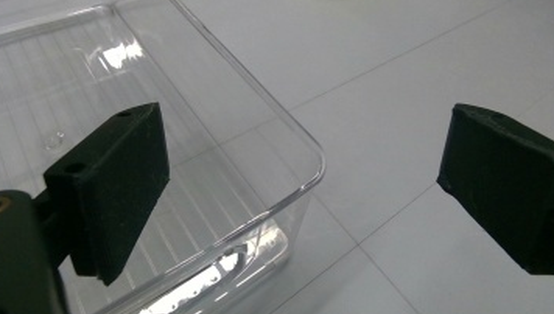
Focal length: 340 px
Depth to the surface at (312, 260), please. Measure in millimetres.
161 millimetres.
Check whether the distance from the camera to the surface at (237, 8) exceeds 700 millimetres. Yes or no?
No.
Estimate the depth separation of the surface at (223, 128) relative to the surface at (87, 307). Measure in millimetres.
63 millimetres.
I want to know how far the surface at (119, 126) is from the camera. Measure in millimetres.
83 millimetres.
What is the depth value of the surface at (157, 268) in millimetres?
152 millimetres.
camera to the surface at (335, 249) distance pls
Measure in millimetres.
165 millimetres.
